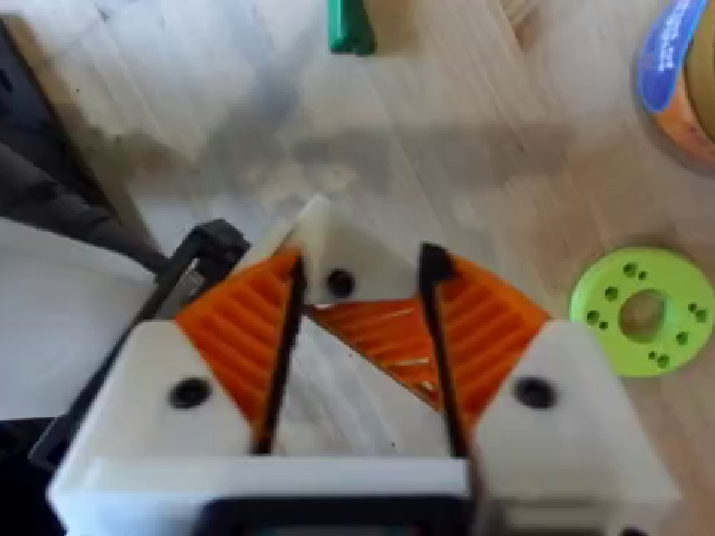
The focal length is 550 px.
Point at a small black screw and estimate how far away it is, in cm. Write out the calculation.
Position in the image: (536, 393)
Edges: (516, 393), (556, 393)
Size in the image = 556 - 516 = 40 px
Actual size: about 1.0 cm
Distance = focal length * actual size / size in the image = 550 * 1.0 / 40 = 13.8 cm
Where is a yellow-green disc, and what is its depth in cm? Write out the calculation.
Position in the image: (638, 273)
Edges: (604, 258), (690, 359)
Size in the image = sqrt((690 - 604)^2 + (359 - 258)^2) = 133 px
Actual size: about 8.9 cm
Distance = focal length * actual size / size in the image = 550 * 8.9 / 133 = 36.8 cm
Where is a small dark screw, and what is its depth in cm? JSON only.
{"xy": [340, 283], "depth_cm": 20.6}
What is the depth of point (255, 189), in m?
0.371
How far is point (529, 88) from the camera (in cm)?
34.8
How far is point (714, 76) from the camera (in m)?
0.249
